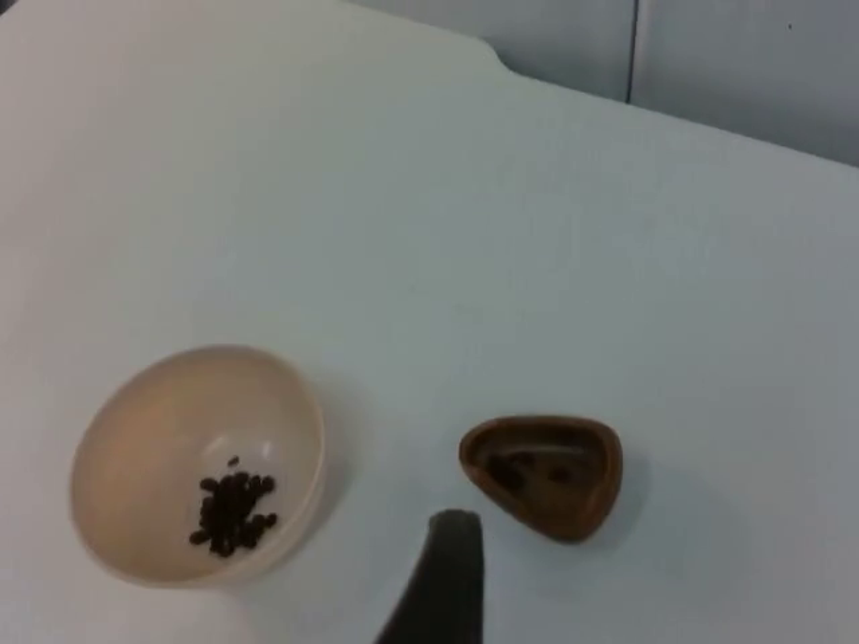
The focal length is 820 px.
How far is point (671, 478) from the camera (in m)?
0.478
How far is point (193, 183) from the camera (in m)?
0.674
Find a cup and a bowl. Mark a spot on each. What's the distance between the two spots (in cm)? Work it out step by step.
Cup: pixel (542, 474), depth ≈ 47.2 cm
Bowl: pixel (195, 463), depth ≈ 51.7 cm
Gap across the image ≈ 21.3 cm
Depth gap = 51.7 - 47.2 = 4.5 cm
Distance = sqrt(gap across the image^2 + depth gap^2) = sqrt(21.3^2 + 4.5^2) = 21.8 cm
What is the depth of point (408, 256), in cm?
59.7
